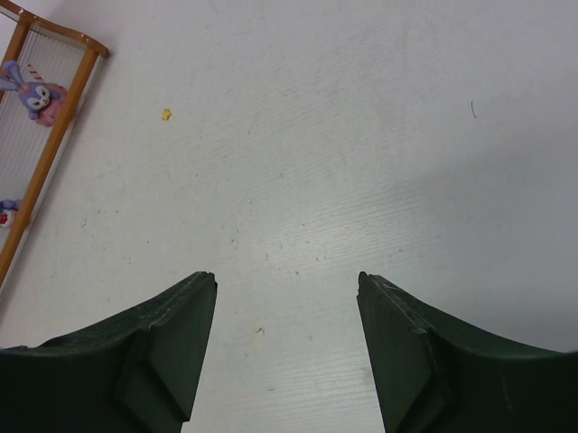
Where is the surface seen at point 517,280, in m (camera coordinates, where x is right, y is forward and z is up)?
(0.156, 0.239, -0.044)

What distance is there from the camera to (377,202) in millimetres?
284

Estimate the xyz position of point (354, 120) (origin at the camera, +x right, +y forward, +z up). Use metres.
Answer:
(0.057, 0.301, 0.081)

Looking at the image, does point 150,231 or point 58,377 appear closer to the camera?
point 58,377

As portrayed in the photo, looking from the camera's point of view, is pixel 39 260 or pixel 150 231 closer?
pixel 150 231

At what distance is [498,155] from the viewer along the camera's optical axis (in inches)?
9.97

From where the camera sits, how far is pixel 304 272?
11.91 inches

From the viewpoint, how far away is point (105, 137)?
429 mm

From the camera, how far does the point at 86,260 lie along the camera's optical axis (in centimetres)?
41.4

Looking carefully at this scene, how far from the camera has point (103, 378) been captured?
0.062 metres

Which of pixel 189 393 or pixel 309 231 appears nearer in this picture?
pixel 189 393

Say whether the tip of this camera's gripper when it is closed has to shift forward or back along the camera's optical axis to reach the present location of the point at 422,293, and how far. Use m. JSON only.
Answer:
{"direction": "forward", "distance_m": 0.113}

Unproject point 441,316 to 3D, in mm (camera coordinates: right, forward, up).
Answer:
(39, 89, -25)

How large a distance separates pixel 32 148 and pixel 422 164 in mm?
496

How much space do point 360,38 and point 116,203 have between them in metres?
0.311

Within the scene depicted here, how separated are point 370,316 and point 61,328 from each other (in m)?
0.430

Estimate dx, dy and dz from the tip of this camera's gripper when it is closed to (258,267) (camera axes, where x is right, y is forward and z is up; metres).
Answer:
(-0.023, 0.171, -0.028)

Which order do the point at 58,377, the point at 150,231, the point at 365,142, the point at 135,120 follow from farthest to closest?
the point at 135,120 → the point at 150,231 → the point at 365,142 → the point at 58,377

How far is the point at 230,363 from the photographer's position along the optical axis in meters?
0.320

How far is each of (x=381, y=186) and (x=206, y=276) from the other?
19.0cm

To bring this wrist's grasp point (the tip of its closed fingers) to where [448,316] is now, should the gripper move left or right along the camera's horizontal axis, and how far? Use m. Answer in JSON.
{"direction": "right", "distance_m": 0.043}

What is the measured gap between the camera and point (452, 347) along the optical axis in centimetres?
6.3

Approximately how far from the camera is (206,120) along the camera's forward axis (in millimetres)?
368

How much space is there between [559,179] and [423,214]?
90 millimetres

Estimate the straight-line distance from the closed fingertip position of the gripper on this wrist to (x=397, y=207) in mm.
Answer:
158

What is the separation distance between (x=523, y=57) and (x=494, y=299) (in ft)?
0.576

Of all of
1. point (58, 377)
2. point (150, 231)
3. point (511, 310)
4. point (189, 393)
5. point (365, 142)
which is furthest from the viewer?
point (150, 231)
